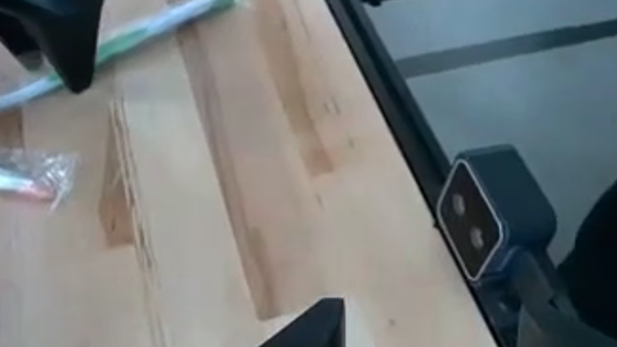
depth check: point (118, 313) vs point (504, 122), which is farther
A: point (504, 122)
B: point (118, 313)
A: point (504, 122)

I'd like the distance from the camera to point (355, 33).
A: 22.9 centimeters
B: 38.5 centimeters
B: 38.5 centimeters

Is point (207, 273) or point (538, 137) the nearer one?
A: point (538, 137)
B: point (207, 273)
B: point (207, 273)

